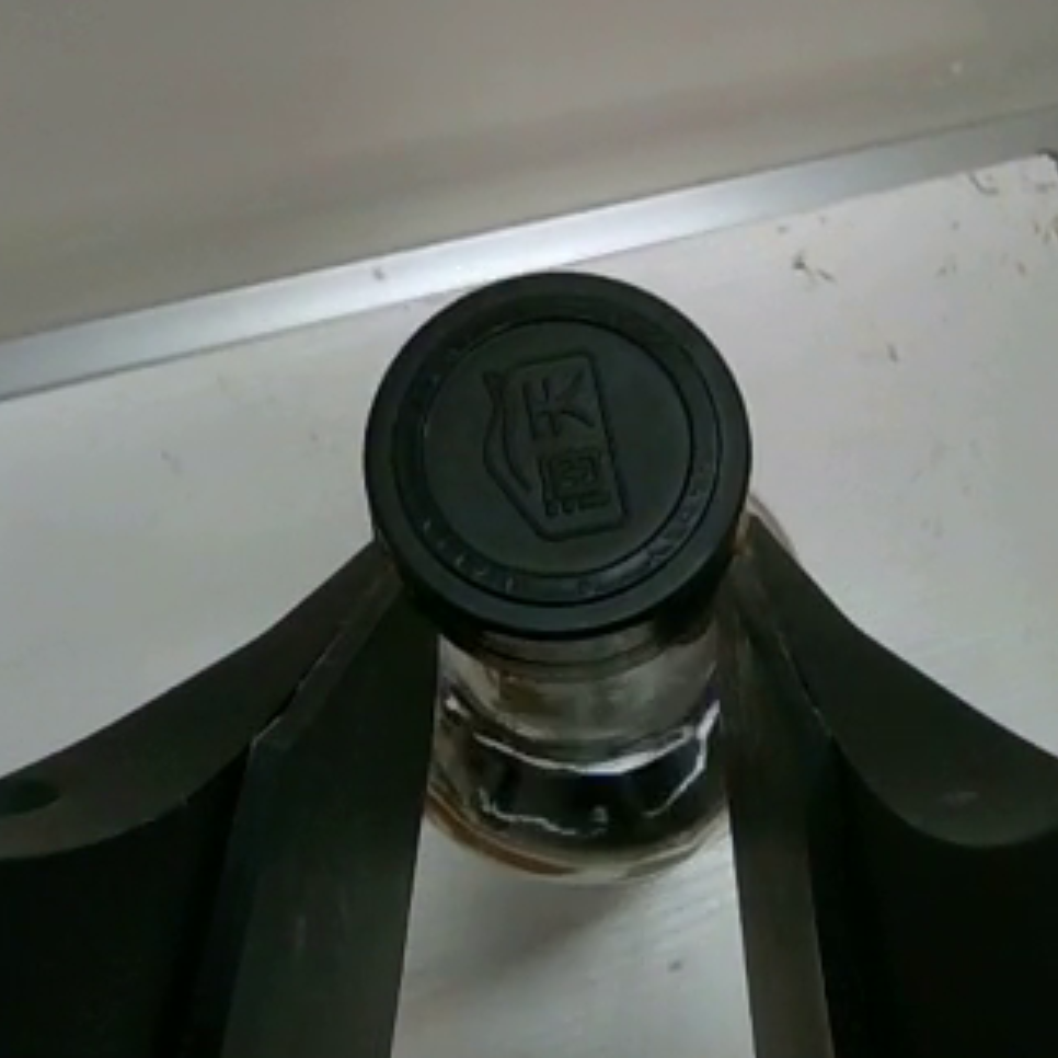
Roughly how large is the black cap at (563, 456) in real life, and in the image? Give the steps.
Physical size: about 3.4 cm
Edge pixels: (366, 456), (747, 456)
Size in the image = 747 - 366 = 381 px
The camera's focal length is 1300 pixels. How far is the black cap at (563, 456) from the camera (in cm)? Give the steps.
Distance = focal length * physical size / size in the image = 1300 * 3.4 / 381 = 11.6 cm
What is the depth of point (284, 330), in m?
0.43
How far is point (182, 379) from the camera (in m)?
0.41
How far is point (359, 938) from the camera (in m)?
0.10
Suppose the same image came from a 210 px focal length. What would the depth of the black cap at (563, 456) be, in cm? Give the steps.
Distance = focal length * physical size / size in the image = 210 * 3.4 / 381 = 1.9 cm
